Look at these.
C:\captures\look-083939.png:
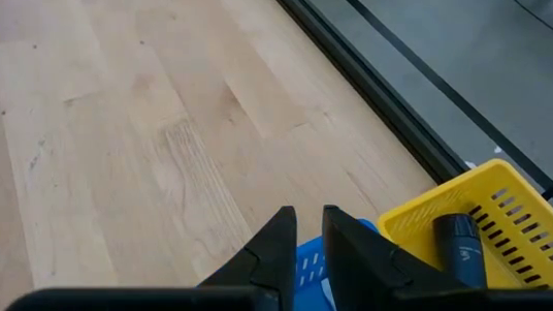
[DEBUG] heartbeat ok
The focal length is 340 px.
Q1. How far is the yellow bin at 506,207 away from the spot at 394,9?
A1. About 197.4 centimeters, straight-line.

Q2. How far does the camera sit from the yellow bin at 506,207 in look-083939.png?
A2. Maybe 22.7 centimeters.

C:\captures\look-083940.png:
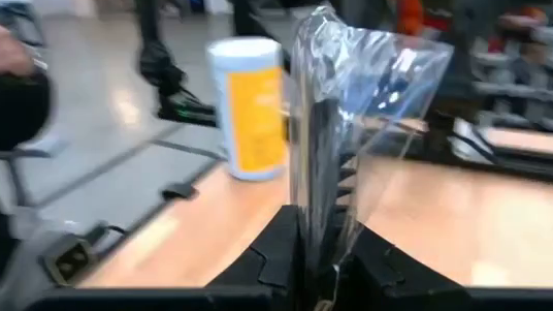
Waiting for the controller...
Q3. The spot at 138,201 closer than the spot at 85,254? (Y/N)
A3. N

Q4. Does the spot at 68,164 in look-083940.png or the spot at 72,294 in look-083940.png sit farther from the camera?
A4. the spot at 68,164 in look-083940.png

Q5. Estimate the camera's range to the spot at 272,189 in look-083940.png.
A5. Approximately 54.4 centimeters.

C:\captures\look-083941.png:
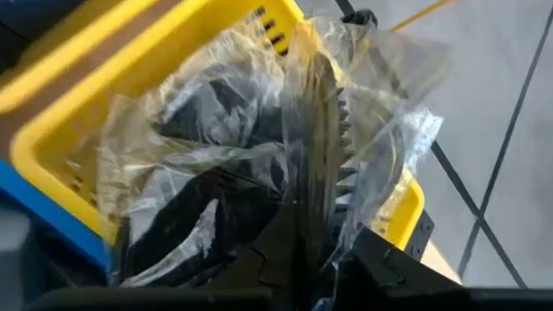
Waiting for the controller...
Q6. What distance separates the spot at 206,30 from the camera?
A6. Close to 12.8 centimeters.

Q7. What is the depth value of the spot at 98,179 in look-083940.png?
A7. Approximately 237.7 centimeters.

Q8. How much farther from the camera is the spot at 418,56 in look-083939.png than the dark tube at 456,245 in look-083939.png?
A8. About 148.5 centimeters.

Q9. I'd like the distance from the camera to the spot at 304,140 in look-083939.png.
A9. Estimated at 29.1 centimeters.

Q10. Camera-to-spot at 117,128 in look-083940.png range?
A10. About 314.3 centimeters from the camera.

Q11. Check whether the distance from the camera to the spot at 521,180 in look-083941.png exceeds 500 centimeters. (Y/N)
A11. N

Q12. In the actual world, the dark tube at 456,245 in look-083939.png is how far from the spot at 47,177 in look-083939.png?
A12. Best guess: 29.8 centimeters.

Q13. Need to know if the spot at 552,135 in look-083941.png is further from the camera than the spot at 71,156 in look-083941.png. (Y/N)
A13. Y

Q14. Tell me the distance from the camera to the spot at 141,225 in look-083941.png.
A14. 9.7 centimeters, roughly.

